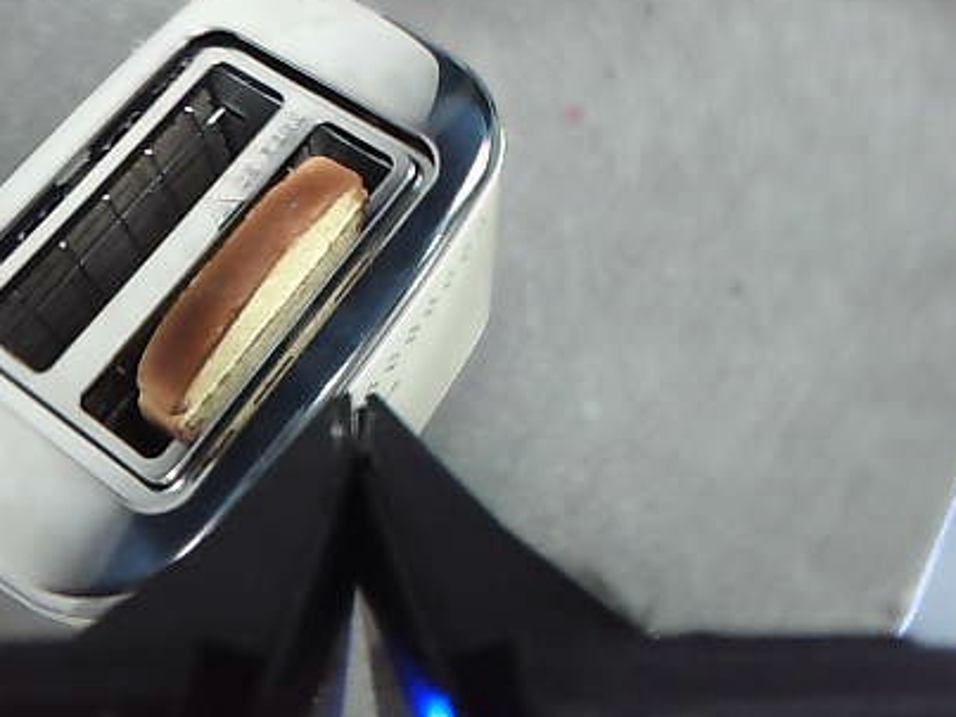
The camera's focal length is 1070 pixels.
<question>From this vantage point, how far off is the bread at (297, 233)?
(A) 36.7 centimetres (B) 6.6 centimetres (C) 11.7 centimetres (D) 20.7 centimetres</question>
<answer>(A) 36.7 centimetres</answer>
